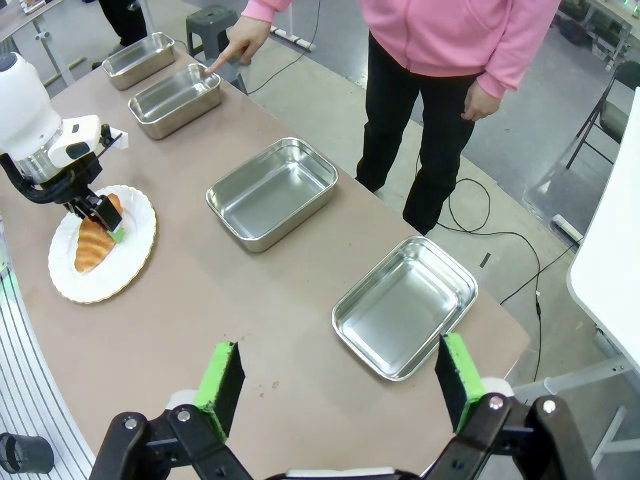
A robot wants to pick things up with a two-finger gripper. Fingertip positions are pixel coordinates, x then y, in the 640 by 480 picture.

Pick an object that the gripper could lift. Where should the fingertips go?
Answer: [[284, 214], [305, 234]]

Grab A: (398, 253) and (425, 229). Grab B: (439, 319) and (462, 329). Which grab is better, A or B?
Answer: B

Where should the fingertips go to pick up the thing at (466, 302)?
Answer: [[363, 262], [398, 282]]

